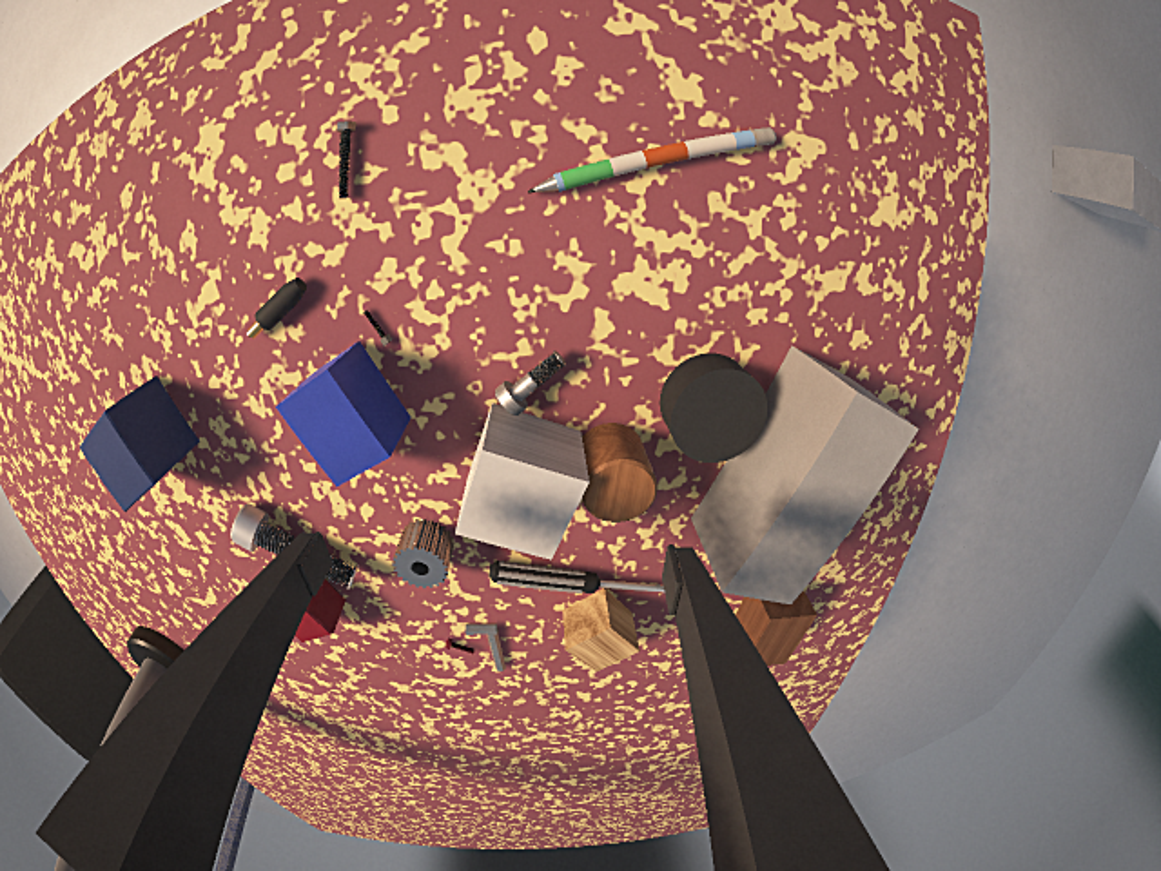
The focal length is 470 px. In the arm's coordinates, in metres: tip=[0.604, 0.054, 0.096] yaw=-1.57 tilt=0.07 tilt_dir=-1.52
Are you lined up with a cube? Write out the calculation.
Cube: pixel (523, 483)
Where the gripper would land: (496, 473)
Offset right in the picture ~ 0.010 m
Offset up in the picture ~ -0.005 m
Picture right, in the arm's axes = (cos(yaw), sin(yaw)) = (cos(-1.57), sin(-1.57)) = (0.001, -1.000)
Picture up, in the arm's axes = (-sin(yaw), cos(yaw)) = (1.000, 0.001)
Move = offset right * picture right + offset up * picture up = 0.010 * (0.001, -1.000) + (-0.005) * (1.000, 0.001) = (-0.005, -0.010) m
Goal = tip + move = (0.604, 0.054) + (-0.005, -0.010) = (0.599, 0.044) m
Length of the move = sqrt((-0.005)**2 + (-0.010)**2) = 0.011 m
Lined up (within 0.02 m)? 0.011 < 0.02, so yes
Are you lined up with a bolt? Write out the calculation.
Bolt: pixel (517, 392)
Where the gripper would land: (496, 473)
Offset right in the picture ~ 0.008 m
Offset up in the picture ~ 0.020 m
Picture right, in the arm's axes = (cos(yaw), sin(yaw)) = (cos(-1.57), sin(-1.57)) = (0.001, -1.000)
Picture up, in the arm's axes = (-sin(yaw), cos(yaw)) = (1.000, 0.001)
Move = offset right * picture right + offset up * picture up = 0.008 * (0.001, -1.000) + 0.020 * (1.000, 0.001) = (0.020, -0.008) m
Goal = tip + move = (0.604, 0.054) + (0.020, -0.008) = (0.624, 0.046) m
Length of the move = sqrt(0.020**2 + (-0.008)**2) = 0.022 m
Lined up (within 0.02 m)? 0.022 >= 0.02, so no
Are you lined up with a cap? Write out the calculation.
Cap: pixel (713, 407)
Where the gripper would land: (496, 473)
Offset right in the picture ~ 0.091 m
Offset up in the picture ~ 0.017 m
Picture right, in the arm's axes = (cos(yaw), sin(yaw)) = (cos(-1.57), sin(-1.57)) = (0.001, -1.000)
Picture up, in the arm's axes = (-sin(yaw), cos(yaw)) = (1.000, 0.001)
Move = offset right * picture right + offset up * picture up = 0.091 * (0.001, -1.000) + 0.017 * (1.000, 0.001) = (0.017, -0.091) m
Goal = tip + move = (0.604, 0.054) + (0.017, -0.091) = (0.621, -0.037) m
Length of the move = sqrt(0.017**2 + (-0.091)**2) = 0.093 m
Lined up (within 0.02 m)? 0.093 >= 0.02, so no
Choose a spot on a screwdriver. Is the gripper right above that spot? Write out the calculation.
Screwdriver: pixel (557, 579)
Where the gripper would land: (496, 473)
Offset right in the picture ~ 0.024 m
Offset up in the picture ~ -0.090 m
Picture right, in the arm's axes = (cos(yaw), sin(yaw)) = (cos(-1.57), sin(-1.57)) = (0.001, -1.000)
Picture up, in the arm's axes = (-sin(yaw), cos(yaw)) = (1.000, 0.001)
Move = offset right * picture right + offset up * picture up = 0.024 * (0.001, -1.000) + (-0.090) * (1.000, 0.001) = (-0.090, -0.024) m
Goal = tip + move = (0.604, 0.054) + (-0.090, -0.024) = (0.514, 0.030) m
Length of the move = sqrt((-0.090)**2 + (-0.024)**2) = 0.093 m
Lined up (within 0.02 m)? 0.093 >= 0.02, so no
